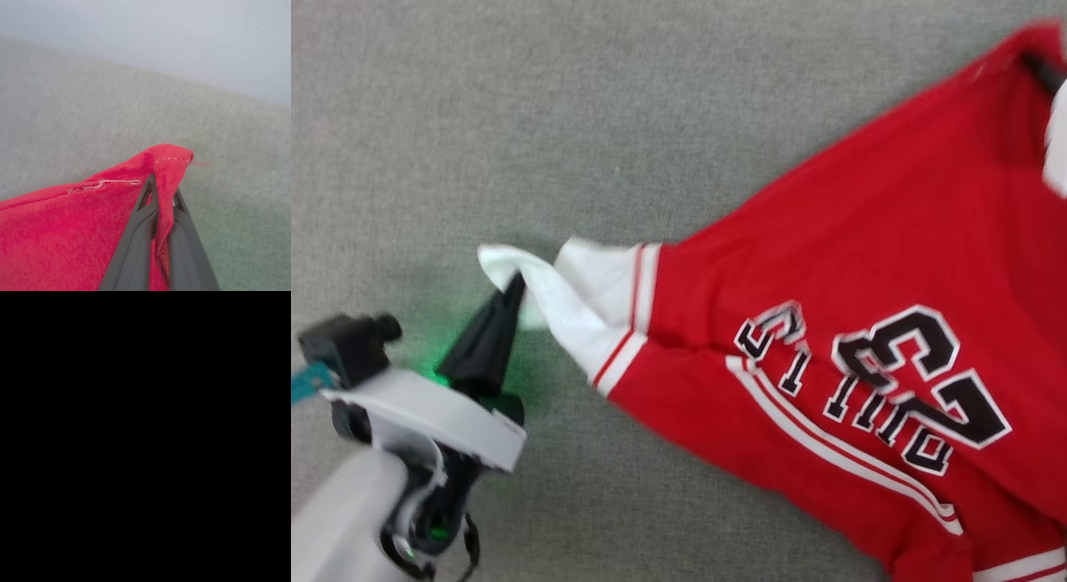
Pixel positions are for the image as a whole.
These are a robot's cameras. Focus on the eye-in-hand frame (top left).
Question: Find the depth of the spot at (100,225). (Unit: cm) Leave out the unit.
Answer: 13.7

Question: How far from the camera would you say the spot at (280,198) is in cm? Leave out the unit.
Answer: 14.1

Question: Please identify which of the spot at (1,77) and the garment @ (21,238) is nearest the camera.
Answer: garment @ (21,238)

